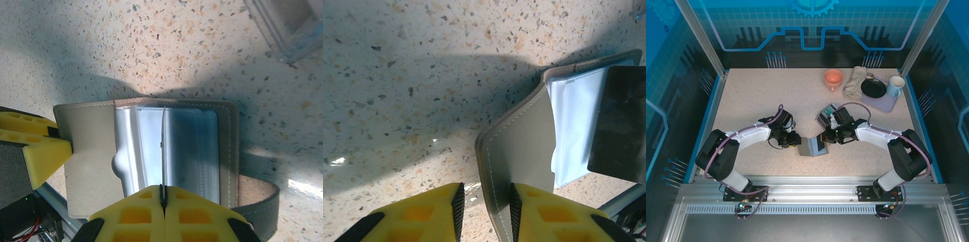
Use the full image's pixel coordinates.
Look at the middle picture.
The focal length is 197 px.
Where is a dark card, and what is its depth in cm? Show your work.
Location: (621, 121)
Opposite edges: (616, 66), (616, 177)
Apparent size = 177 - 66 = 111 px
Real size ≈ 8.1 cm
Distance from the camera = focal length · real size / apparent size = 197 · 8.1 / 111 = 14.4 cm
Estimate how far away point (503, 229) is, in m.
0.09
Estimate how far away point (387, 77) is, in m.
0.08
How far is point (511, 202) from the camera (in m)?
0.09
